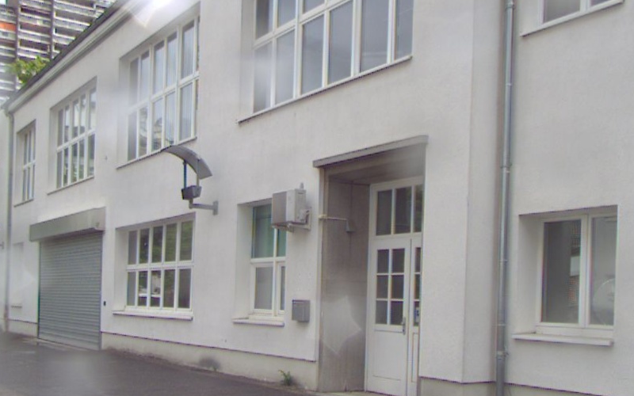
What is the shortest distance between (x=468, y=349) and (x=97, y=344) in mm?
12285

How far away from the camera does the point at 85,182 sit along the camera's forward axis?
21.8m

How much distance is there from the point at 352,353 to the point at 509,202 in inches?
151

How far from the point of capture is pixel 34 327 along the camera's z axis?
25.5m

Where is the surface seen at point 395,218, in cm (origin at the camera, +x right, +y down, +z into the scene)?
(130, 36, 1357)

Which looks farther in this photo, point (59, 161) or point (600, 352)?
point (59, 161)

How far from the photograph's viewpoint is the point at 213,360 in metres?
14.9

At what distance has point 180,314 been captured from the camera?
1621cm

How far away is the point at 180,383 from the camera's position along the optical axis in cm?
1181

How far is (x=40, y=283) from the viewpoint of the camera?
2521 centimetres

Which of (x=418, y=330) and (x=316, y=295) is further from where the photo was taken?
(x=316, y=295)

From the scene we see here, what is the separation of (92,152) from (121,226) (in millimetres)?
2599

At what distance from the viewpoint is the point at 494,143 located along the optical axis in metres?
10.3

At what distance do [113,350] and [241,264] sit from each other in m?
4.69

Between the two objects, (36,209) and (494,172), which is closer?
(494,172)

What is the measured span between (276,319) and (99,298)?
895cm

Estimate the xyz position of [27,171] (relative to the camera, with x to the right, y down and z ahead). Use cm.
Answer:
(-1073, -99, 2834)

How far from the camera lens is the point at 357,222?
41.9ft

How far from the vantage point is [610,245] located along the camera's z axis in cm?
882

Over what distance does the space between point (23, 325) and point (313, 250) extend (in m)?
18.1

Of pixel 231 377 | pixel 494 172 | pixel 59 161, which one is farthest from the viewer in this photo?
pixel 59 161

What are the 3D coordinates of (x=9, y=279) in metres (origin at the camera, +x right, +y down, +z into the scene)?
(-11.89, 2.94, 29.02)

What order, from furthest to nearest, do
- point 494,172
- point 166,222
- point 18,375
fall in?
point 166,222 > point 18,375 > point 494,172
